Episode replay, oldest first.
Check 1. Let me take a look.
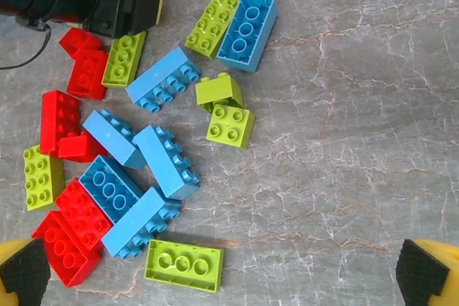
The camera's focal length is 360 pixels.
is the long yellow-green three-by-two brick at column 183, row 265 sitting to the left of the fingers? Yes.
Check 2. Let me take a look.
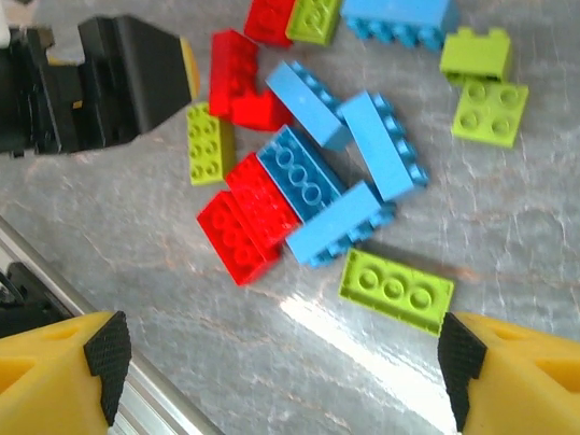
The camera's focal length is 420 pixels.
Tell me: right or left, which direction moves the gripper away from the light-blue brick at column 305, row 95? Left.
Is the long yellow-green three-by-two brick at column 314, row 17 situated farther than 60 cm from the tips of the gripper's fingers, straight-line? No.
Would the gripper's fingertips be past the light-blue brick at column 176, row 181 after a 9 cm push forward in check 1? No.
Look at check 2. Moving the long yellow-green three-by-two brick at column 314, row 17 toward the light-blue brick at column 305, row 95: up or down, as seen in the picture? Down.
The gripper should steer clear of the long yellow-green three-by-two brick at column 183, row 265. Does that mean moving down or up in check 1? Up.
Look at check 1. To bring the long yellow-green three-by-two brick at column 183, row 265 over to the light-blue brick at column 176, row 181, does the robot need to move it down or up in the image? Up.
